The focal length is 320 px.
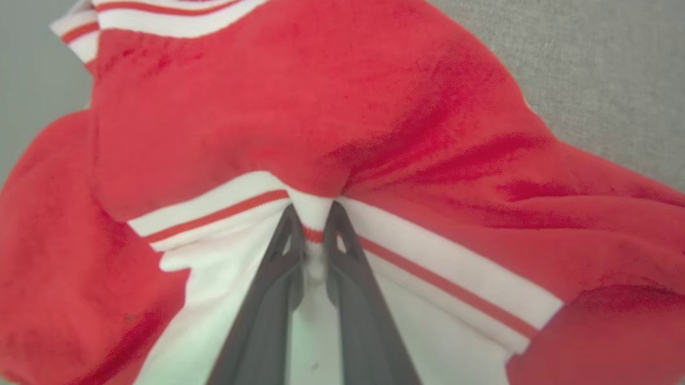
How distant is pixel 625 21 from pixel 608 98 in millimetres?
59

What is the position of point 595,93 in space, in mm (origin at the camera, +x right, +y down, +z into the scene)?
(130, -51, 163)

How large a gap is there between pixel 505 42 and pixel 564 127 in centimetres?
5.7

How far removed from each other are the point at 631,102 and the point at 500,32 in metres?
0.076

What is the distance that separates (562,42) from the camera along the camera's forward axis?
0.571ft

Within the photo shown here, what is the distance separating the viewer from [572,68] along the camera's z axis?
0.168 m

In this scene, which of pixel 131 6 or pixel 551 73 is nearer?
pixel 131 6

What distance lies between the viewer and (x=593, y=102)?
161 millimetres

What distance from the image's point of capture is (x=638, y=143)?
0.504 feet

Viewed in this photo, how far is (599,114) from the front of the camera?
159 millimetres

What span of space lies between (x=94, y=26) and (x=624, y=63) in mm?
269

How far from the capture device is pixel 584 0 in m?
0.184

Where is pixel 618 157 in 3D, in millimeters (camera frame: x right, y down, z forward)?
(132, -17, 152)

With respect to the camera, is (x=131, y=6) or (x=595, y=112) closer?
(x=131, y=6)

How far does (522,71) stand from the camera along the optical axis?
0.169 meters

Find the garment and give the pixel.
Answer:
(318, 97)

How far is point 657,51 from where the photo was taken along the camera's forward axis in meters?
0.170
